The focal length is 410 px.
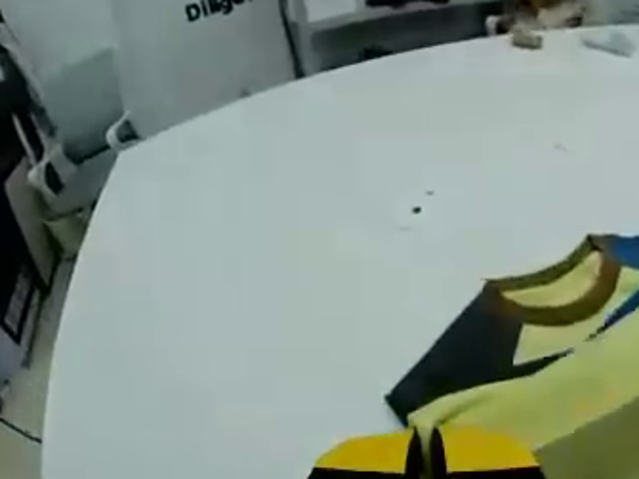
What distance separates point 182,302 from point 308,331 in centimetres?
15.9

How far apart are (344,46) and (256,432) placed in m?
2.375

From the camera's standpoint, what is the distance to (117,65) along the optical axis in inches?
67.17

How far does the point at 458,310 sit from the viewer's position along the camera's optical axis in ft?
1.035

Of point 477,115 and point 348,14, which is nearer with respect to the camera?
point 477,115

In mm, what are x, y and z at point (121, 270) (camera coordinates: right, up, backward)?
(-273, -37, -501)

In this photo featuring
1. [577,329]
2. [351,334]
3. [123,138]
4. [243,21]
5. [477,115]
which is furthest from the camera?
[243,21]

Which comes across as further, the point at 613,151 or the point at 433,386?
the point at 613,151

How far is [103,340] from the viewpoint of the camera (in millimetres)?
409

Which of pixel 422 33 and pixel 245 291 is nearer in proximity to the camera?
pixel 245 291

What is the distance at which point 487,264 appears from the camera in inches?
13.54

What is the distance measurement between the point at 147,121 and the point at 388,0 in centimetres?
156.3

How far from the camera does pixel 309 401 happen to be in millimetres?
293

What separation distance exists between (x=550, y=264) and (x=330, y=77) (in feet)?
2.239

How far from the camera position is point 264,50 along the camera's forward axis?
2305 millimetres

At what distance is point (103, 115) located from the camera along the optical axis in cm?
180.3

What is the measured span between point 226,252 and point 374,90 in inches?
17.72

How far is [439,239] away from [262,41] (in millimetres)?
2291

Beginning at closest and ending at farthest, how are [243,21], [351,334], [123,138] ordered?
1. [351,334]
2. [123,138]
3. [243,21]

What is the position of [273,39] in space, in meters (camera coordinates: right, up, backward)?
(-0.344, 1.211, -2.281)

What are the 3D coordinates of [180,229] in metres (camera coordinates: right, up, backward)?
(-0.192, 0.013, -0.531)

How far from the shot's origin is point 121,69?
6.799 feet

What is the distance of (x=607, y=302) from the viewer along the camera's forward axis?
265 mm
